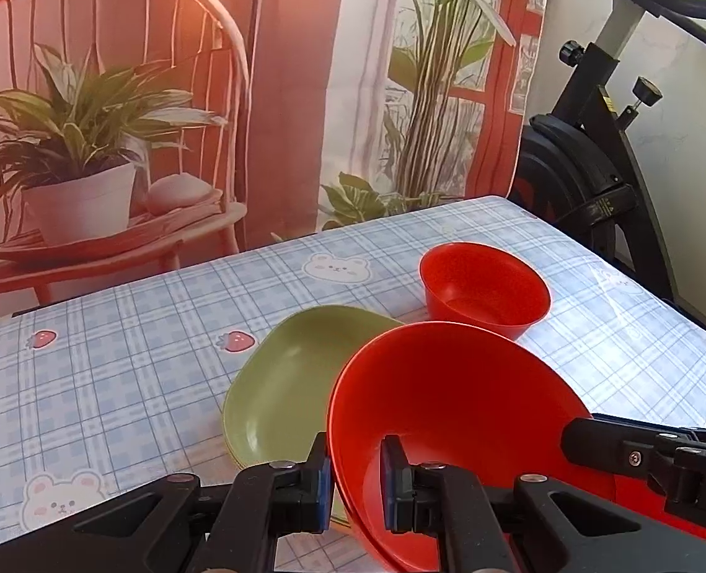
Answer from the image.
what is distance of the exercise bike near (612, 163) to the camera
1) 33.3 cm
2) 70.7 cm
2) 70.7 cm
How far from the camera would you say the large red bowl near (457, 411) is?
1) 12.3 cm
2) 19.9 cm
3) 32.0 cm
2) 19.9 cm
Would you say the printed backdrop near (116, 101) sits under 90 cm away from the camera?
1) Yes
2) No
1) Yes
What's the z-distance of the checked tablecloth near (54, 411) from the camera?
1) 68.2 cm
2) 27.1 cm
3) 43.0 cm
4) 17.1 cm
2) 27.1 cm
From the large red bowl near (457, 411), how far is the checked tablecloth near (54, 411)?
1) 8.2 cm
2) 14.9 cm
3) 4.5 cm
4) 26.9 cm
4) 26.9 cm
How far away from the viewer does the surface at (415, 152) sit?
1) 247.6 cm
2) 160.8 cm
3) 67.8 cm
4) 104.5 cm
3) 67.8 cm
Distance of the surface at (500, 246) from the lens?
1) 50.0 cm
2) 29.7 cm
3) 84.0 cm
1) 50.0 cm
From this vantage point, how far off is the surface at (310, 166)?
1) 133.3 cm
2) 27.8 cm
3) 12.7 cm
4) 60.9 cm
4) 60.9 cm
